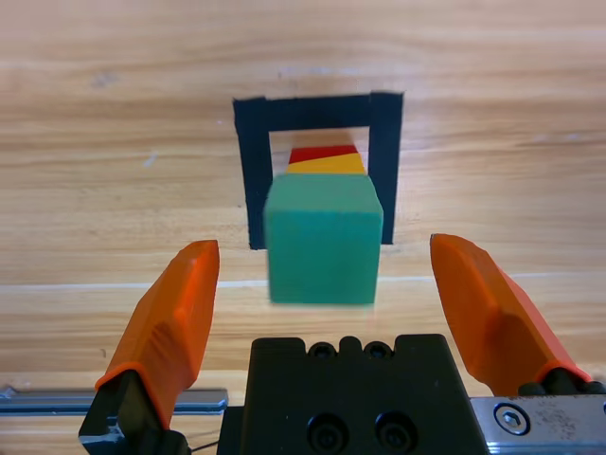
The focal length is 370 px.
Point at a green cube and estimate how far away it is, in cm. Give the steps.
Pixel: (323, 217)
Edge pixels: (265, 238), (380, 239)
Size in the image = √((380 - 265)² + (239 - 238)²) = 115 px
Real size ≈ 4.0 cm
Depth = focal length × real size / size in the image = 370 × 4.0 / 115 = 12.9 cm
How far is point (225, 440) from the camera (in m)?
0.072
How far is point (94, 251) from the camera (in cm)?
27.3
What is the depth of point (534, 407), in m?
0.069
